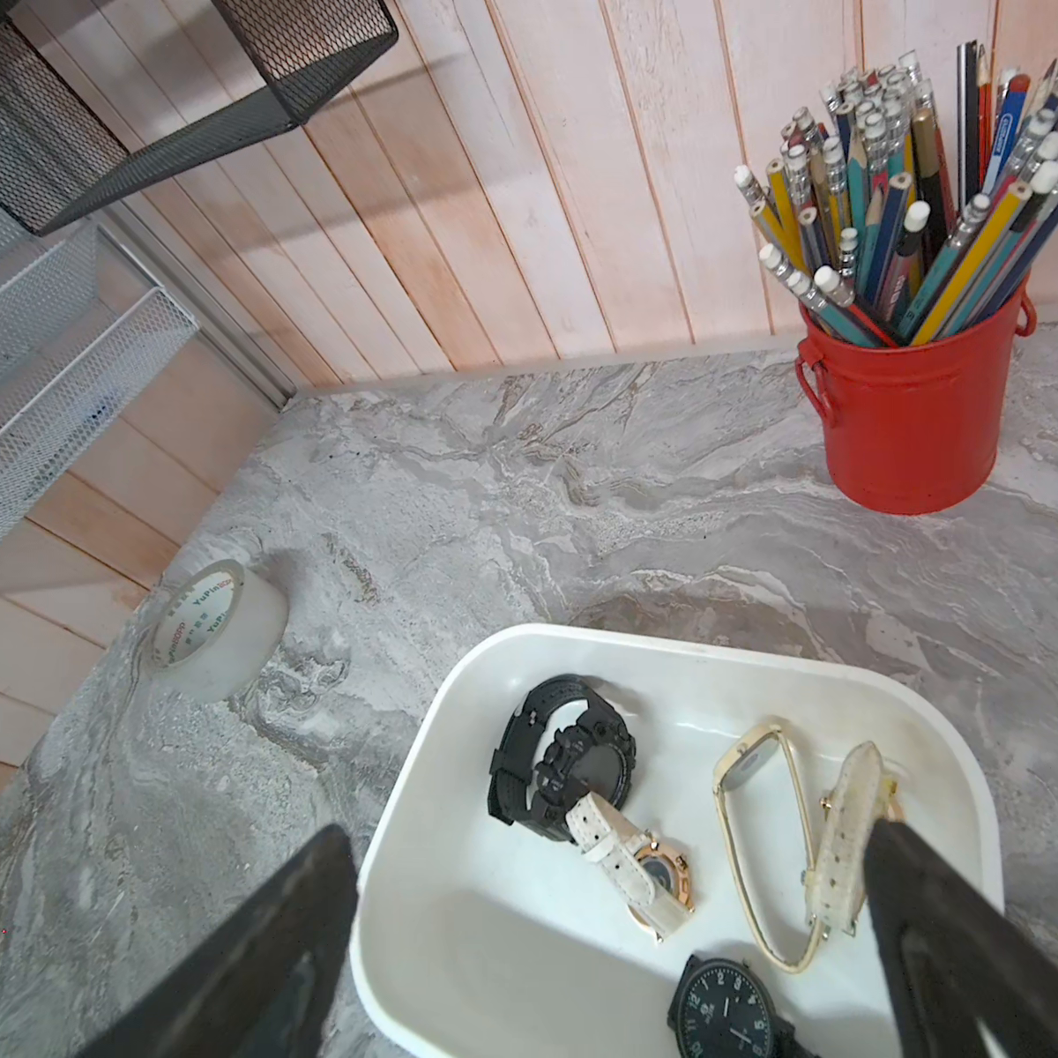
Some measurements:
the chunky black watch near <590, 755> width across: 7.4 cm
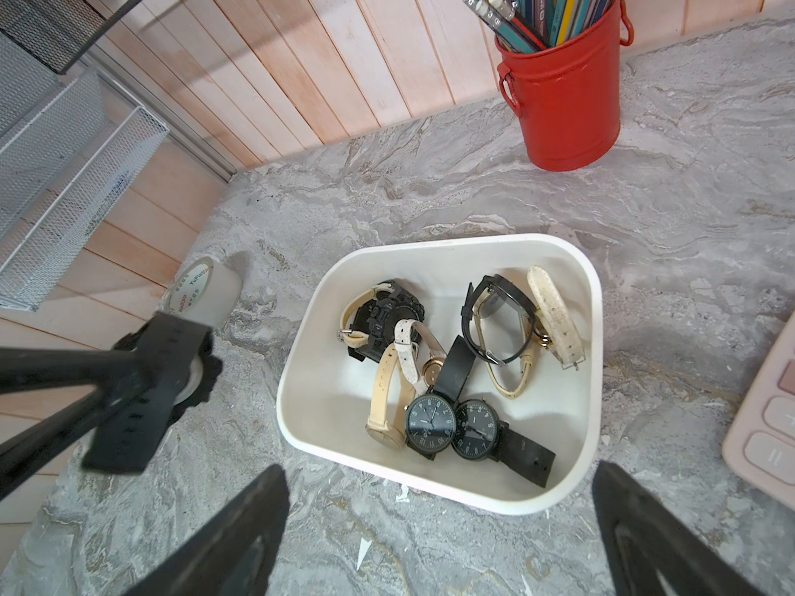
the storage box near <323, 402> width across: 16.9 cm
